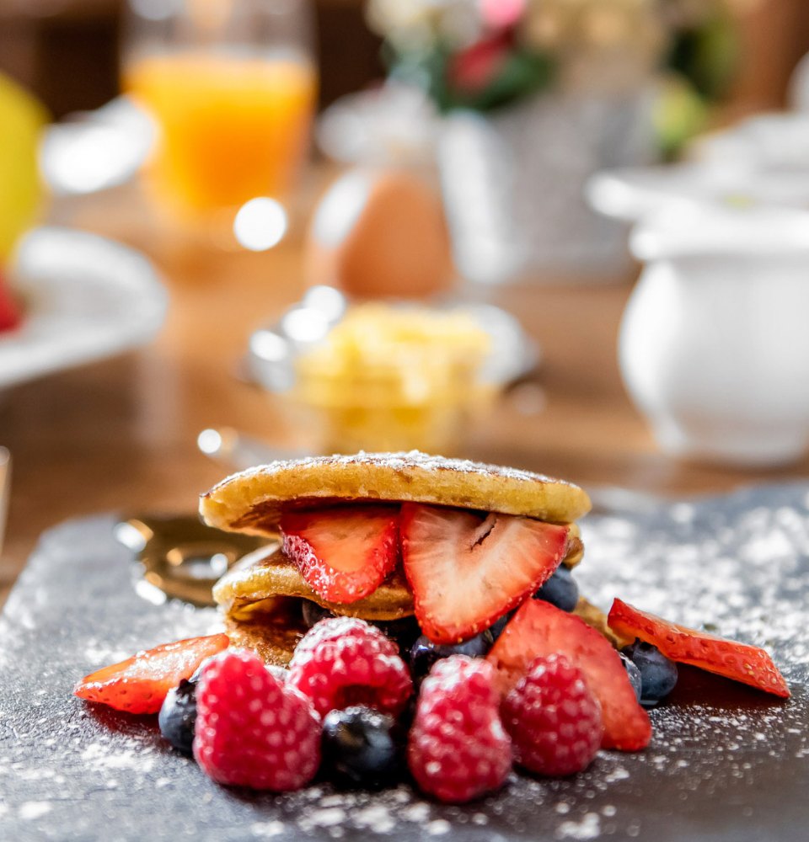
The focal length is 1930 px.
Q1. Where along the depth axis is the pancake stack, counting from the camera? Answer in mm. Number only.
A1. 337

Q2. The brown egg or the raspberry at (459, 732), which one's closer?
A2. raspberry

Q3. Distance of the surface at (243, 591) from the lens? Answer in mm. Number only.
A3. 350

Q4. Could you estimate how far the pancake at (385, 484) is from the camera? Answer in mm. Number only.
A4. 337

Q5. I'd like to know which is nearer the camera: the blueberry at (361, 748) or the surface at (323, 508).
A5. blueberry at (361, 748)

Q6. How far does the camera sit from the sliced strawberry at (699, 648)? Answer in mm. Number only.
A6. 346

Q7. How much distance lies between the raspberry at (459, 732) and the blueberry at (361, 748), point to point? Answer in mm. Number only.
A7. 16

